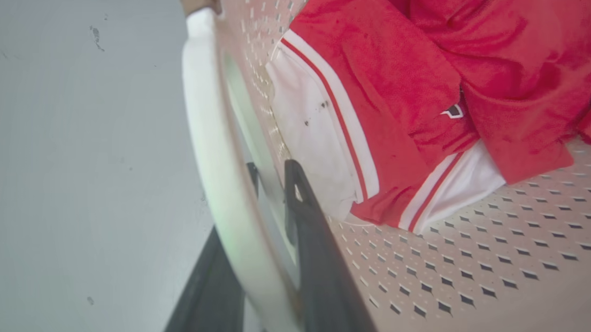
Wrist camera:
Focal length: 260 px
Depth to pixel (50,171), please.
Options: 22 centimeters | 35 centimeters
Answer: 22 centimeters
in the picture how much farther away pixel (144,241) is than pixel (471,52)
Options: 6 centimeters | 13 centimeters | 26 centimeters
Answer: 6 centimeters
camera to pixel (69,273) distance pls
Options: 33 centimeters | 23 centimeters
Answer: 23 centimeters
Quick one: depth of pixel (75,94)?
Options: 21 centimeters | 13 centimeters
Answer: 21 centimeters
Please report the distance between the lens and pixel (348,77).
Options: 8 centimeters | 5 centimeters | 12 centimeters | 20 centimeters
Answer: 20 centimeters
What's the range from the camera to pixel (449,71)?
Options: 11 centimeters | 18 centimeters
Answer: 18 centimeters
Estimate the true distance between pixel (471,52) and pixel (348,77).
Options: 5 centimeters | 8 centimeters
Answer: 8 centimeters
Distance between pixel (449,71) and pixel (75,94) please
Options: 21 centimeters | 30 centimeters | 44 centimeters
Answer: 30 centimeters
